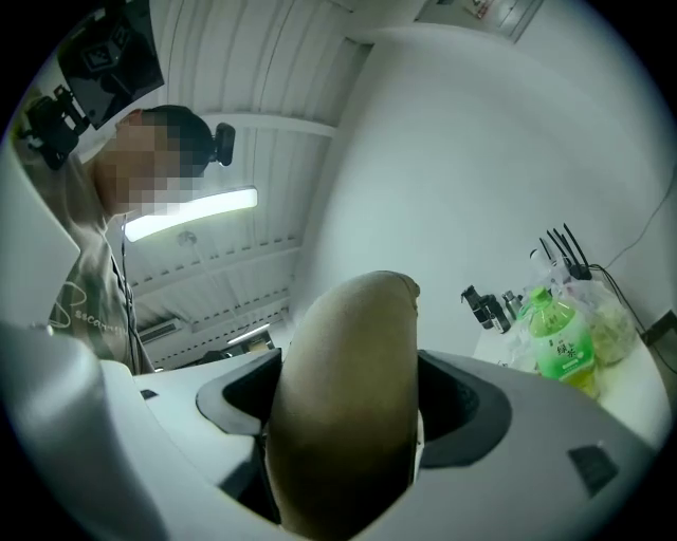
Q1. Tell me which of the point at (x=352, y=271) and the point at (x=316, y=285) sits nearer to the lens.
A1. The point at (x=352, y=271), by the look of it.

Q2. The point at (x=218, y=280) is how far from the camera (m)?
A2. Somewhere near 2.22 m.

Q3. Could you figure out which of the point at (x=239, y=259) and the point at (x=272, y=296) is farther away?
A3. The point at (x=272, y=296) is the more distant one.

Q4. What is the depth value of the point at (x=289, y=240) (m)?
A4. Approximately 2.49 m.

Q5. The point at (x=272, y=296) is how far from the point at (x=239, y=259) (m)?
A5. The distance is about 1.79 m.

Q6. Compute the depth of the point at (x=209, y=232) in camera coordinates. [m]
A6. Close to 1.55 m.

